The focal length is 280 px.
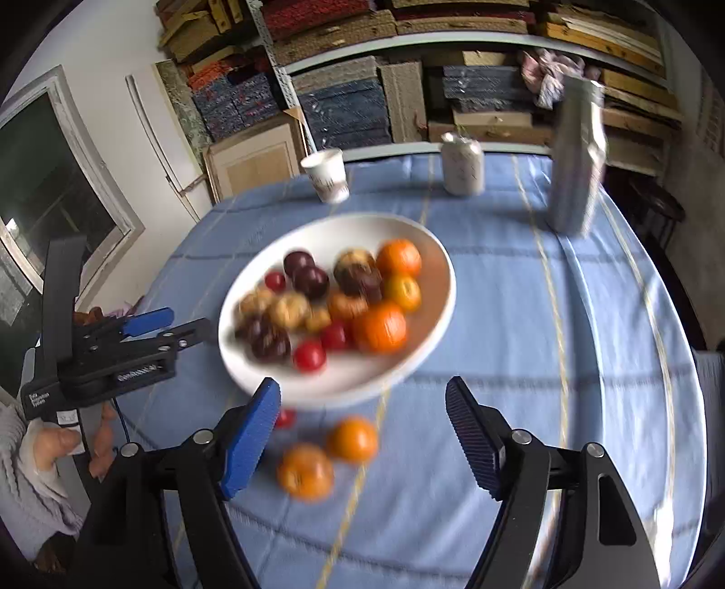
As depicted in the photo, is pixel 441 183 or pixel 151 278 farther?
pixel 151 278

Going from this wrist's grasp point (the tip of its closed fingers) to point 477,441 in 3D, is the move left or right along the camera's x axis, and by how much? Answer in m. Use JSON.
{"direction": "right", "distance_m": 0.036}

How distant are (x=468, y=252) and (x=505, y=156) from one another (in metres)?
0.265

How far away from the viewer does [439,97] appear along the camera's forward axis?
988 millimetres

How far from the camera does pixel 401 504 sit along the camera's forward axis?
0.170m

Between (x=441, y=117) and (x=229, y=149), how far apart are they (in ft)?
3.543

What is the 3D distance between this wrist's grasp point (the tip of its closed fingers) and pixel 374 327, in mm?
94

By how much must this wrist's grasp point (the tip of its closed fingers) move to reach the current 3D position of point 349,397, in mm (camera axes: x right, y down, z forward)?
(-13, 29, 70)

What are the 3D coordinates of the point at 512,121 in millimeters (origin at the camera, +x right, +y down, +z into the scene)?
(630, -799, 867)

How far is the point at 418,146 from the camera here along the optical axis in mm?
1103

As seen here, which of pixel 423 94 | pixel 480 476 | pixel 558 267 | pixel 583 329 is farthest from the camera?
pixel 423 94

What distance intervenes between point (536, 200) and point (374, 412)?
384mm

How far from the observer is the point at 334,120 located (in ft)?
3.584

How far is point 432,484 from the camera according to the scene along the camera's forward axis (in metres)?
0.175

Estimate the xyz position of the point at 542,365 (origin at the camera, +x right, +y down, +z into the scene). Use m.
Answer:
(0.156, 0.050, 0.206)

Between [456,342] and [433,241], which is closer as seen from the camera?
[456,342]

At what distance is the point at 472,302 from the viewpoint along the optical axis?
26.8 centimetres

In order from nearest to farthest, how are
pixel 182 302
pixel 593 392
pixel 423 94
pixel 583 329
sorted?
pixel 593 392
pixel 583 329
pixel 182 302
pixel 423 94

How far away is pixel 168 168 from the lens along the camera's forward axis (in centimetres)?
107.9

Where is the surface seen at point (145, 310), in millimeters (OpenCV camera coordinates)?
(-419, 2, 412)

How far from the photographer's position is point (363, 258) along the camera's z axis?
0.944 ft

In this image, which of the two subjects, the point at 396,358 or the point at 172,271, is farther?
the point at 172,271

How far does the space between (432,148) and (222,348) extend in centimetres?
121.7

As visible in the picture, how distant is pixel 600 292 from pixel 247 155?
58.60 inches

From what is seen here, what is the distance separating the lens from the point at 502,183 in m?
0.395

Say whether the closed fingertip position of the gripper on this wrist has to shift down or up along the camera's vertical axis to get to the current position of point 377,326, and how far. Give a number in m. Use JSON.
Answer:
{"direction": "up", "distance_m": 0.022}

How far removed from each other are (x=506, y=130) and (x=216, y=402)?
1.330m
